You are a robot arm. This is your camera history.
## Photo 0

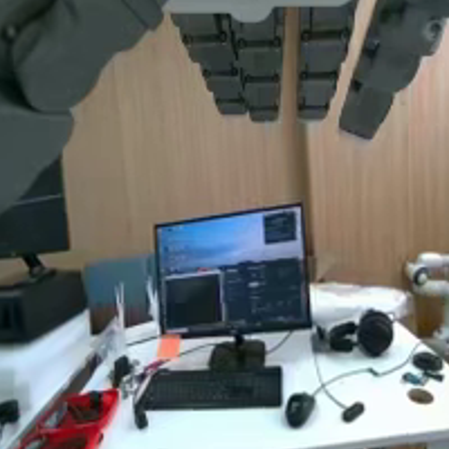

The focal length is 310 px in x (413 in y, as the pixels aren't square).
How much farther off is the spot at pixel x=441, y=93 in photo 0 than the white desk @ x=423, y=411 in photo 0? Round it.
71 inches.

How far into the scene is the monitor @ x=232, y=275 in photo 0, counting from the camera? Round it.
43 inches.

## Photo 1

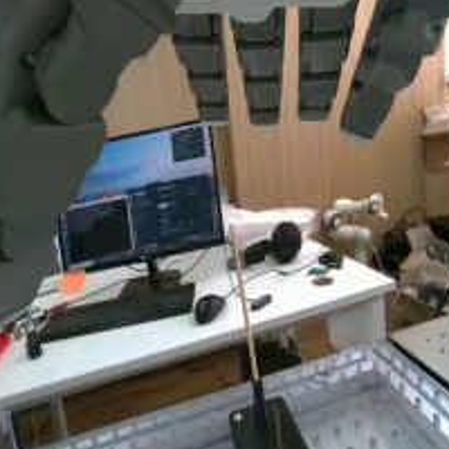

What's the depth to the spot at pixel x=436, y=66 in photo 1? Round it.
115 inches.

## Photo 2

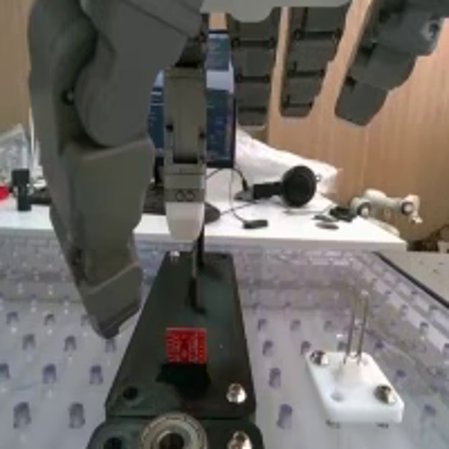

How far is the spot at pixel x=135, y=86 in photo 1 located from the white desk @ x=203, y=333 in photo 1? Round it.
91 inches.

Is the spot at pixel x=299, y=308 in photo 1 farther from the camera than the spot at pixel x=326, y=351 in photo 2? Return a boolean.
True

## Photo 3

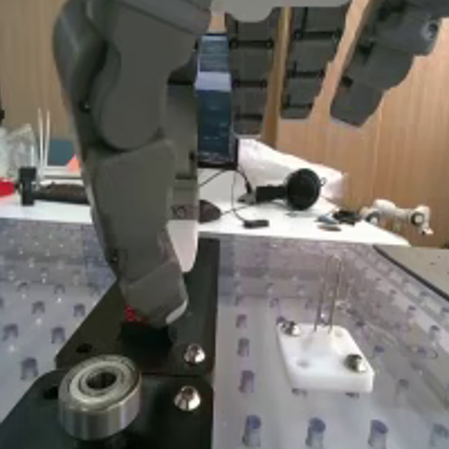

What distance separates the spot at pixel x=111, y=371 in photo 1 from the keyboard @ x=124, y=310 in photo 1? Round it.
9 inches.

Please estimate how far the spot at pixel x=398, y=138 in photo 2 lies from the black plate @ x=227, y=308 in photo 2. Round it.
117 inches.

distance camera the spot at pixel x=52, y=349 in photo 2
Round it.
7 inches.

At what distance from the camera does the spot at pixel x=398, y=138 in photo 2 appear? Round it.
105 inches.

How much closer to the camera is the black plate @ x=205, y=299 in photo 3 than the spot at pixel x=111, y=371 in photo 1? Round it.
19 inches.

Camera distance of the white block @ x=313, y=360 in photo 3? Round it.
6 inches.

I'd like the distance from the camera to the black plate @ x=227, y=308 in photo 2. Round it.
9 inches.

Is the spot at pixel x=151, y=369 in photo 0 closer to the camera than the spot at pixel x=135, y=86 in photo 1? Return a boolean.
True

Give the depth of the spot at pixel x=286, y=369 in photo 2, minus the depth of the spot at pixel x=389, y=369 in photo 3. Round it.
1 inch.

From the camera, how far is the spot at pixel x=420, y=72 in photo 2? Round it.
103 inches.

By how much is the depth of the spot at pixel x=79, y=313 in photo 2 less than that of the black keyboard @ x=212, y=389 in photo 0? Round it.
28 inches.

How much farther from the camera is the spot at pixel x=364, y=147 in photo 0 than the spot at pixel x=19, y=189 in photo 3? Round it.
62 inches.

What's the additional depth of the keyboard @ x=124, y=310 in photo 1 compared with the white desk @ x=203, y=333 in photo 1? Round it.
6 inches.

